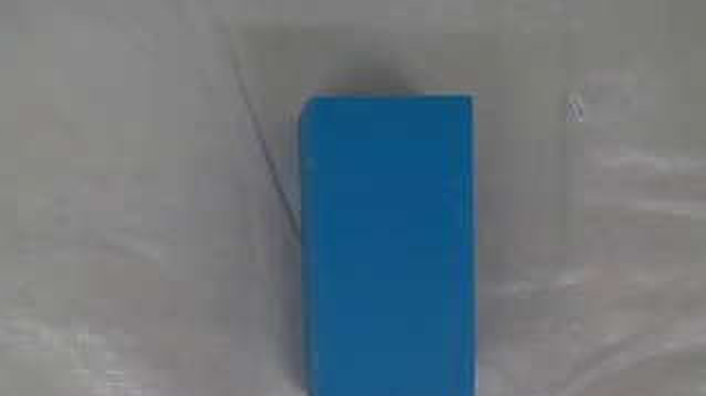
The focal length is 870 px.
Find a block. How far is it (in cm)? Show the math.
Position in the image: (386, 162)
Edge pixels: (303, 261), (471, 259)
Size in pixels = sqrt((471 - 303)**2 + (261 - 259)**2) = 168 px
Physical size ~ 4.1 cm
Distance from the camera = focal length * physical size / size in pixels = 870 * 4.1 / 168 = 21.2 cm
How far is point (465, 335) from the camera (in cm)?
21.3
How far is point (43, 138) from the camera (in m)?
0.23
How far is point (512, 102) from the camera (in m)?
0.24
